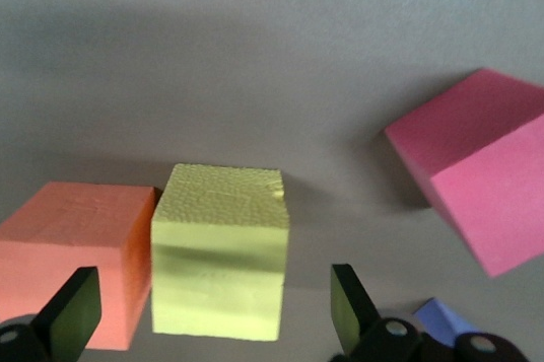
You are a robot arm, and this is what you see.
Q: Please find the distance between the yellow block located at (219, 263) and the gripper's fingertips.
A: I'd put it at 0.4 centimetres.
